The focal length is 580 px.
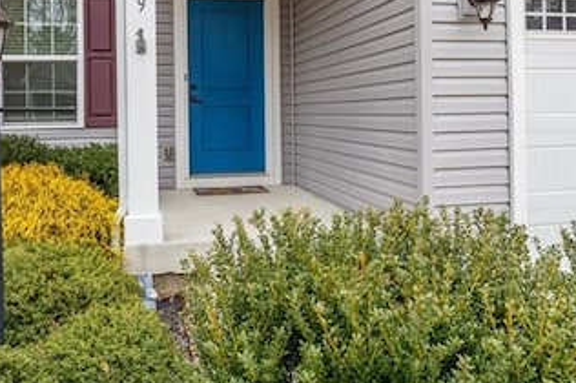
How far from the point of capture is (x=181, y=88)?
5.80 meters

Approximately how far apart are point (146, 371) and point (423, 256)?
1265mm

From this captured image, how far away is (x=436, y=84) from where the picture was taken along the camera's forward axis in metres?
3.68

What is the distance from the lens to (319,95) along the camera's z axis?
5.41m

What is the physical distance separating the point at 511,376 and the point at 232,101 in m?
5.01

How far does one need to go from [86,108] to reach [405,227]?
460 cm

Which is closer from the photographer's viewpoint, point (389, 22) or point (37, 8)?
point (389, 22)

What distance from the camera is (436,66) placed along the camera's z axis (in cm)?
367

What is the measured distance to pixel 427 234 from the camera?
6.24ft

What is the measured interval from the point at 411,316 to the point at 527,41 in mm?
3264

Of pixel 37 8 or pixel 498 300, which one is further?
pixel 37 8

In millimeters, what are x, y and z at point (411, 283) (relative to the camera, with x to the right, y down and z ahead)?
(307, 223, 1517)

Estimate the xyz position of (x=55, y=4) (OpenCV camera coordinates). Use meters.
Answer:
(-2.36, -1.90, 5.54)

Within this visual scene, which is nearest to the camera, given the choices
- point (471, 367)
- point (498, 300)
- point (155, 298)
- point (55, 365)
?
point (471, 367)

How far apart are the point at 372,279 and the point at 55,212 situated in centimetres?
312

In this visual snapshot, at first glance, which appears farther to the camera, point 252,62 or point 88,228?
point 252,62

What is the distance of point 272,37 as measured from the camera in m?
5.97

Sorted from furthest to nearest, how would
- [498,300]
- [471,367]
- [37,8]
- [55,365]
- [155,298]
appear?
[37,8], [155,298], [55,365], [498,300], [471,367]

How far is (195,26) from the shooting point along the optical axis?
5.80 m

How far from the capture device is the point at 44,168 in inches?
187

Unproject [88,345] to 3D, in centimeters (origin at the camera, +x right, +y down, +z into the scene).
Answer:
(-82, 62, 242)

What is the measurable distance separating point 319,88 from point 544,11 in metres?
2.06

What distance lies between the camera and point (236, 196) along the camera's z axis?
5.56 meters
